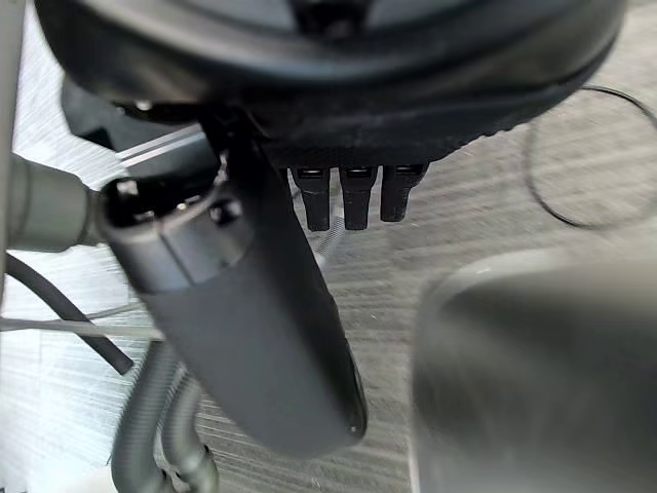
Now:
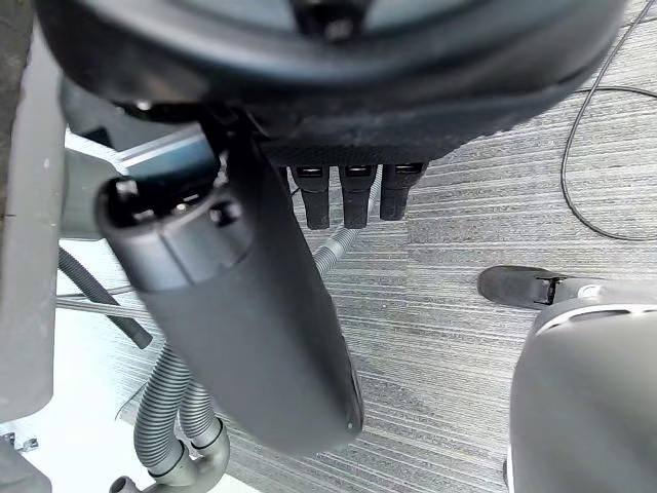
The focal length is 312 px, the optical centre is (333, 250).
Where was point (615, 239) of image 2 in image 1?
[588, 227]
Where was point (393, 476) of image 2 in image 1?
out of view
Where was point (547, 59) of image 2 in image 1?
on the gripper
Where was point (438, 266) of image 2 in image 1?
[423, 271]
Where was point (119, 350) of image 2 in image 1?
[108, 393]
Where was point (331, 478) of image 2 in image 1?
out of view
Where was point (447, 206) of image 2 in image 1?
[424, 213]
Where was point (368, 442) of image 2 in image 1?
[369, 465]
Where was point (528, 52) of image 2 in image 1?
on the gripper
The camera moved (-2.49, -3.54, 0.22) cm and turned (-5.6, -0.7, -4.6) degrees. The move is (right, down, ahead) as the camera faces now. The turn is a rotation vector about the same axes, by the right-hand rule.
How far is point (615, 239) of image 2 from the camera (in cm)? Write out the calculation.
Same point in image 1: (588, 227)
Lens distortion: small
Corrected for the turn = (588, 227) rotated by (5.6, 0.7, 4.6) degrees = (599, 217)
Shift in y = 217 - 239 = -22 px
Pixels from centre = 217 - 250 = -33 px
Depth = (focal length * move down - pixels from centre * move ahead) / shift = (312 * (-3.54) - (-33) * 0.22) / (-22) = (-1104.48 - (-7.26)) / (-22) = -1097.22 / (-22) = 49.9 cm
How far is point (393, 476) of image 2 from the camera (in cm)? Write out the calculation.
Same point in image 1: out of view, so can't triangulate
Estimated depth: about 64.6 cm
